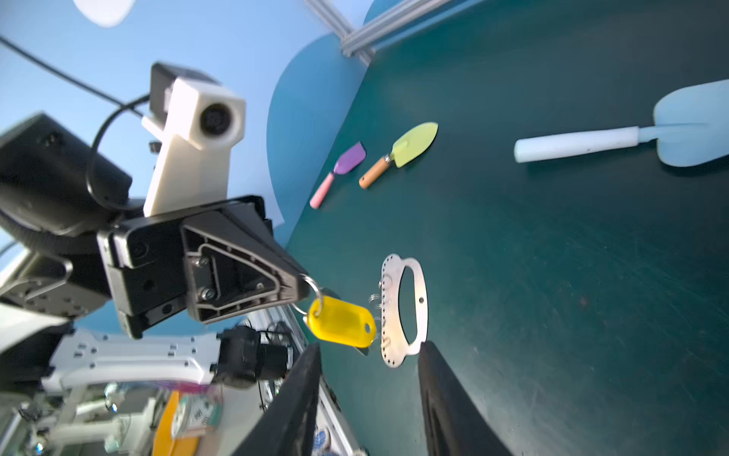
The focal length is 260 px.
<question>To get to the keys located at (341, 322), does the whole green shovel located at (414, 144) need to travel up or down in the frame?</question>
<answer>down</answer>
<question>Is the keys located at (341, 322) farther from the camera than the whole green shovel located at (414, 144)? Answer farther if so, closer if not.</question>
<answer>closer</answer>
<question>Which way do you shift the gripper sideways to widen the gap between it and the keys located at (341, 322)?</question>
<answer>right</answer>
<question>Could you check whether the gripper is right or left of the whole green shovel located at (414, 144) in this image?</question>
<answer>left</answer>
